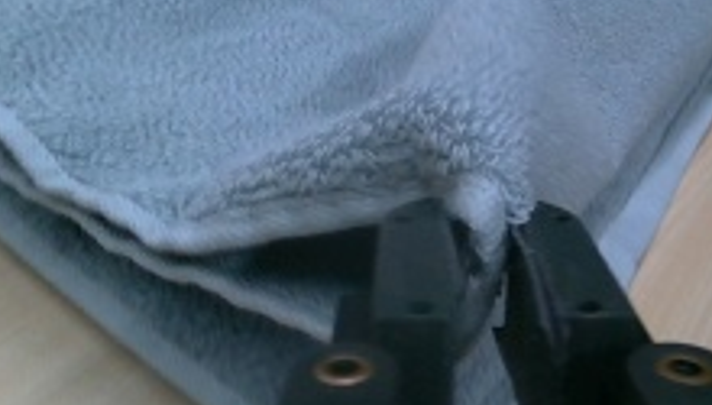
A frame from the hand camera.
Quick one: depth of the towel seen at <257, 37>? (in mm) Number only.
230
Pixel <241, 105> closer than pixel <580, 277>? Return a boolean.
false
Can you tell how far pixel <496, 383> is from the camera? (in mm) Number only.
178
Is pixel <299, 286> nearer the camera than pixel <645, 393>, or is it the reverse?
pixel <645, 393>
